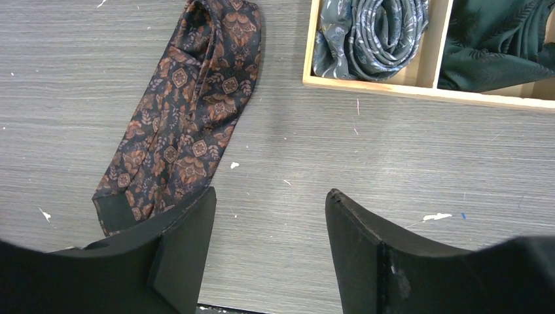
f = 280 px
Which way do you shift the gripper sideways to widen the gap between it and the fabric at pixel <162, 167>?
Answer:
Right
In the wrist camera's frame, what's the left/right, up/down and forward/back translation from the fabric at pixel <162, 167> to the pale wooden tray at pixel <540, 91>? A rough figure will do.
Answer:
369 millimetres right, 69 millimetres up, 98 millimetres back
